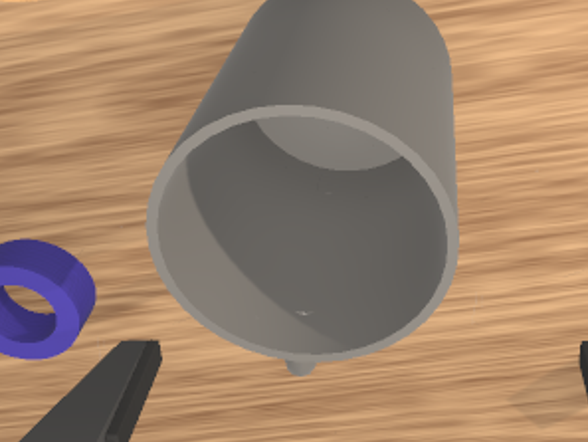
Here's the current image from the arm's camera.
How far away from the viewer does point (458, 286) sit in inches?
approx. 13.8 in
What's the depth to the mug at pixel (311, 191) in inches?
approx. 12.1 in
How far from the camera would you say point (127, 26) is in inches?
approx. 12.0 in
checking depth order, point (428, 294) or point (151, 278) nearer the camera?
point (428, 294)
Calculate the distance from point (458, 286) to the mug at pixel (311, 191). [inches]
approx. 3.5 in
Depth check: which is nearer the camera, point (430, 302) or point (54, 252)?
point (430, 302)
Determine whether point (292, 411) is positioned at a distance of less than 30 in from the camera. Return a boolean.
true
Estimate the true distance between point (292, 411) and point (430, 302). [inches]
approx. 8.0 in
